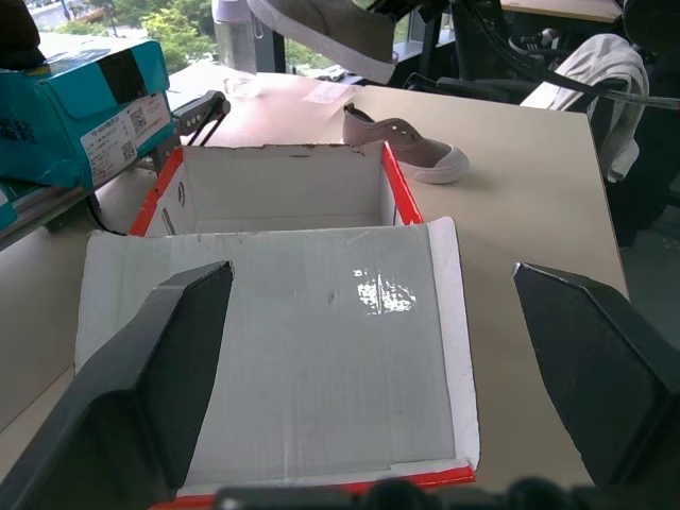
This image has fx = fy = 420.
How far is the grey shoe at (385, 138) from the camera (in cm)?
50.1
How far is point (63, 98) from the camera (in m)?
0.308
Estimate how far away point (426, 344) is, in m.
0.249
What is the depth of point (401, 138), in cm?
48.1
